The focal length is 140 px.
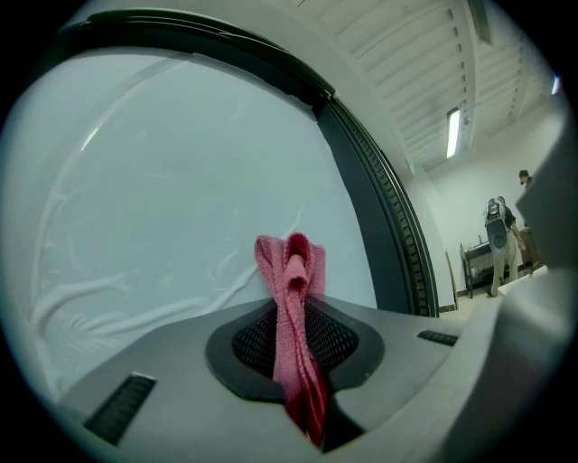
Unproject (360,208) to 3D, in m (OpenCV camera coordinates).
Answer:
(0.139, -0.040, 0.250)

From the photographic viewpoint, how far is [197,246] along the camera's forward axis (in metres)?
0.085

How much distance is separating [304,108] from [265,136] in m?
0.323

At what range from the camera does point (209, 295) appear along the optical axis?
0.079 metres

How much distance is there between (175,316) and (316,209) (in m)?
0.182

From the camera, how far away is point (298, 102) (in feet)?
1.169

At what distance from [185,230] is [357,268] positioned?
0.728ft

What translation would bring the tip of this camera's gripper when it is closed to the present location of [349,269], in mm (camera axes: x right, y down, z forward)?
(79, 6, 76)

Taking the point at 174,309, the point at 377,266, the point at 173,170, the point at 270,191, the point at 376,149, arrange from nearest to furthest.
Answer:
the point at 174,309 < the point at 173,170 < the point at 270,191 < the point at 377,266 < the point at 376,149

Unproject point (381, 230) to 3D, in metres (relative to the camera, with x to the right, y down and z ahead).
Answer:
(0.162, 0.003, 0.217)

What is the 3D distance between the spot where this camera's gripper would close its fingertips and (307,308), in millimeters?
20

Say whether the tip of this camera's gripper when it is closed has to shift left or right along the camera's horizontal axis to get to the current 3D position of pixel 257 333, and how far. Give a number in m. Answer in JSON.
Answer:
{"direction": "left", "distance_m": 0.027}

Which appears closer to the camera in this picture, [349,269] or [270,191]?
[270,191]

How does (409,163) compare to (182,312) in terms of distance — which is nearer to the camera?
(182,312)

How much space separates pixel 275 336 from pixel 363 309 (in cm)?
6.8

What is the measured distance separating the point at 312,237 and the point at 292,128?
0.228m

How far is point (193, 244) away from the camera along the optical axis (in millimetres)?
83

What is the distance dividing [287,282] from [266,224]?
0.058 meters

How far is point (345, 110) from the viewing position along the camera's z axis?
296mm

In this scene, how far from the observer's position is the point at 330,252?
0.169 m

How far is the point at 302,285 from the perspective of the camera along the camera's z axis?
9.5 cm

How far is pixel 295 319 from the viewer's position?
0.282 ft

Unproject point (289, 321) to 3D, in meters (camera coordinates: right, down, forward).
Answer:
(-0.001, 0.065, 0.085)

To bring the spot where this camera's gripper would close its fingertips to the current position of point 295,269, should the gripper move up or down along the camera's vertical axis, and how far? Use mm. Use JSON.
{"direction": "up", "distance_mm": 24}

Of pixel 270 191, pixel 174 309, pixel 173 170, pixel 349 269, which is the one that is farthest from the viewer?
pixel 349 269

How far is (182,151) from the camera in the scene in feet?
0.316

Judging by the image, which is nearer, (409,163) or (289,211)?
(289,211)
